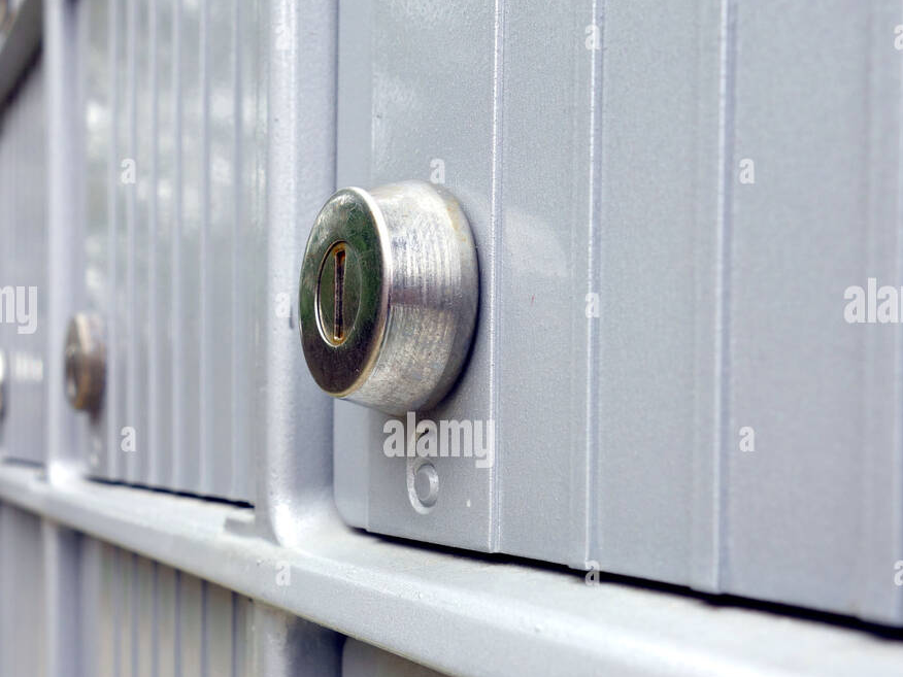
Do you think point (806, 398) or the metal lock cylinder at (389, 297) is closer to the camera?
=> Point (806, 398).
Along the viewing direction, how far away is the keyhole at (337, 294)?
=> 14.4 centimetres.
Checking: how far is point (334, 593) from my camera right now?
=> 14.9 centimetres.
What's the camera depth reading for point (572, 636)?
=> 11.6 centimetres.
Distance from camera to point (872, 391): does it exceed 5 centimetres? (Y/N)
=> Y.
